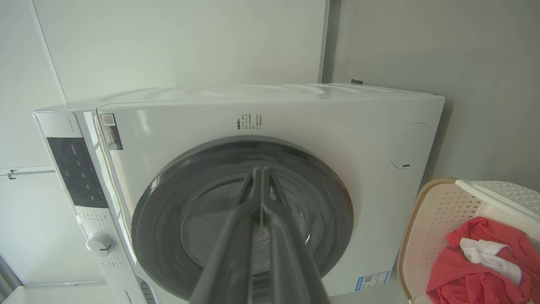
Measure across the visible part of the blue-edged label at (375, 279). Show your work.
True size ≈ 10.2 cm
Opposite edges: (356, 284), (388, 277)
Size in pixels = √((388 - 356)² + (284 - 277)²) = 33 px
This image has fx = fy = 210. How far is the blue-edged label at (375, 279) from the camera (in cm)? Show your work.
Depth = focal length · true size / size in pixels = 210 · 10.2 / 33 = 64.9 cm
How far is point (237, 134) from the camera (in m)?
0.408
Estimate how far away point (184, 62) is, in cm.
86.7
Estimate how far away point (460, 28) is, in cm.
40.7
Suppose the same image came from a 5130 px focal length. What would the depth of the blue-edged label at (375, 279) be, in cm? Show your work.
Depth = focal length · true size / size in pixels = 5130 · 10.2 / 33 = 1585.6 cm
